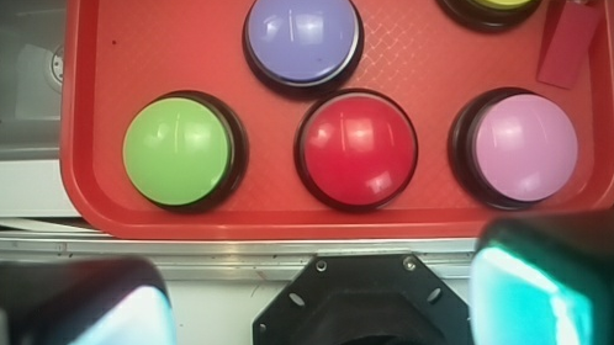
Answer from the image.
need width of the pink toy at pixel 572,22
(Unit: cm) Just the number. 3.6
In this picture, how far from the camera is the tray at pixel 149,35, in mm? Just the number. 305
